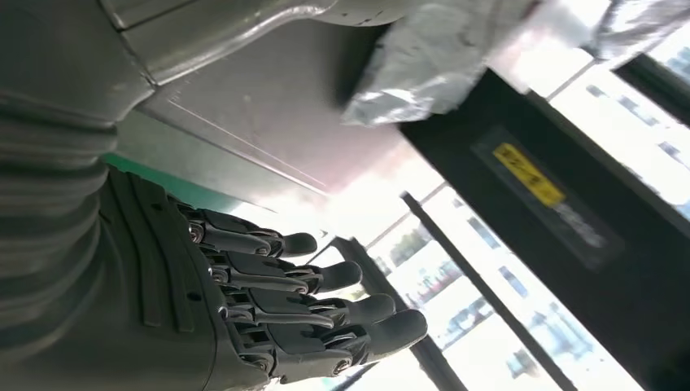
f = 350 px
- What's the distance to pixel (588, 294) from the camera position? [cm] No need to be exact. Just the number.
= 37
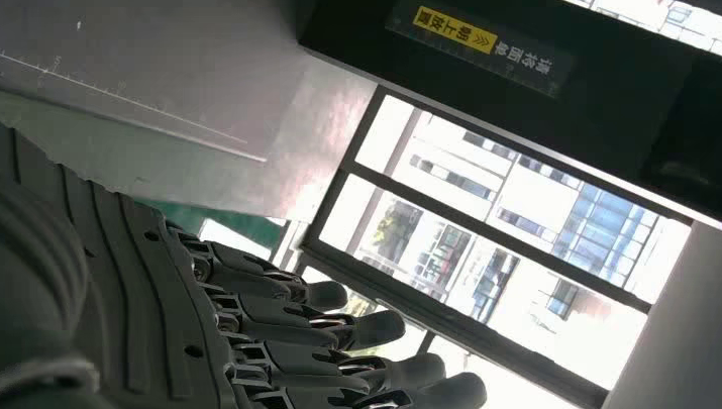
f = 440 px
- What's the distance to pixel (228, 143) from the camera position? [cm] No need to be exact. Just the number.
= 49
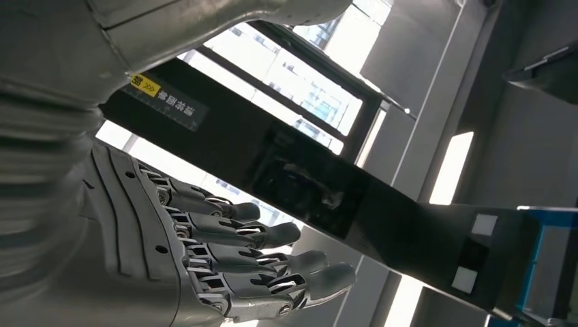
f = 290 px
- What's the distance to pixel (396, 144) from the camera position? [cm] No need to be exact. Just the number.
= 257
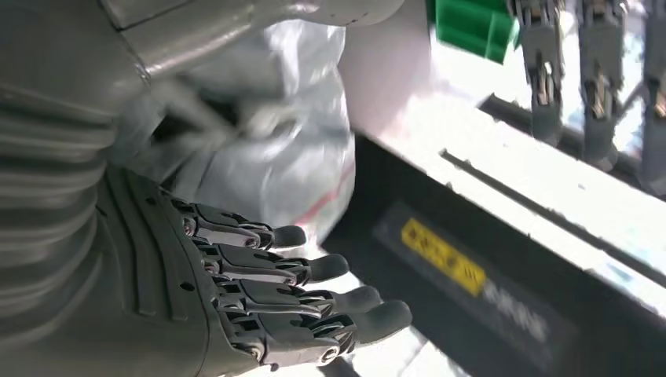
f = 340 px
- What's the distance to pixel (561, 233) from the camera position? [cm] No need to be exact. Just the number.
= 204
